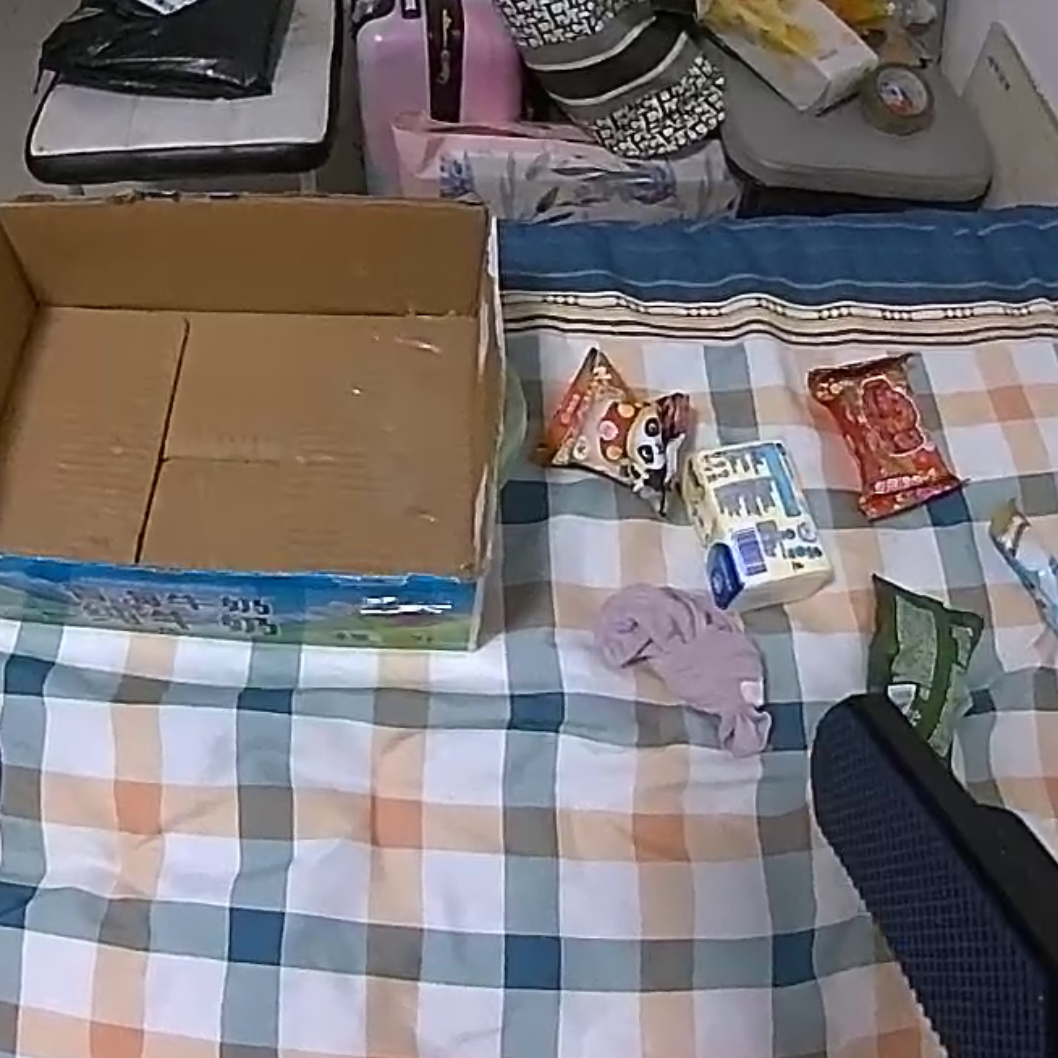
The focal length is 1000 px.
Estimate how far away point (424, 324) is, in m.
0.644
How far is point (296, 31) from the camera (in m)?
1.310
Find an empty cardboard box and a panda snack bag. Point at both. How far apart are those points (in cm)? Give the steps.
Empty cardboard box: pixel (183, 426), depth ≈ 60.8 cm
Panda snack bag: pixel (615, 431), depth ≈ 56.3 cm
Offset across the image ≈ 25.8 cm
Depth offset = 60.8 - 56.3 = 4.5 cm
Total distance = √(offset across the image² + depth offset²) = √(25.8² + 4.5²) = 26.2 cm
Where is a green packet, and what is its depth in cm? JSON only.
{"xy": [927, 660], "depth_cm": 48.2}
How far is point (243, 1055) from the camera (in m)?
0.397
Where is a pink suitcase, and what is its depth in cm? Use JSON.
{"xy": [434, 29], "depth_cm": 121.9}
